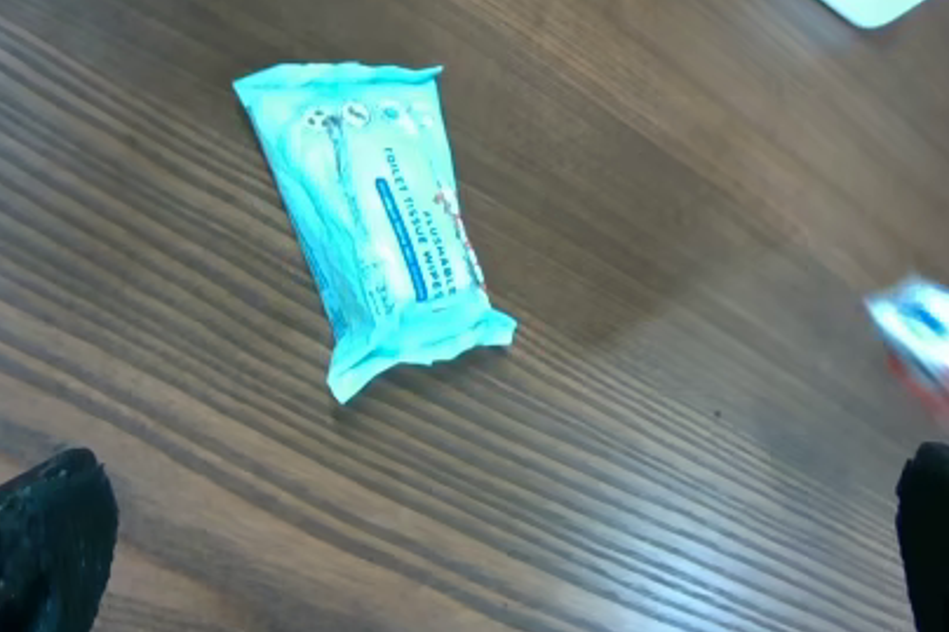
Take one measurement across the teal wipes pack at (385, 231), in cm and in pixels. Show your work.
Real size: about 12.0 cm
Edge pixels: (332, 63), (427, 364)
Apparent size = sqrt((427 - 332)^2 + (364 - 63)^2) = 316 px
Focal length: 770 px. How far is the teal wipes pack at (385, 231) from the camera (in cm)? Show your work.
Depth = focal length * real size / apparent size = 770 * 12.0 / 316 = 29.2 cm
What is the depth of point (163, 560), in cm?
24.3
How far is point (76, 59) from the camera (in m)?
0.266
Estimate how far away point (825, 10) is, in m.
0.534
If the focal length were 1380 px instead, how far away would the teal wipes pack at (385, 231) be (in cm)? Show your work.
Depth = focal length * real size / apparent size = 1380 * 12.0 / 316 = 52.4 cm
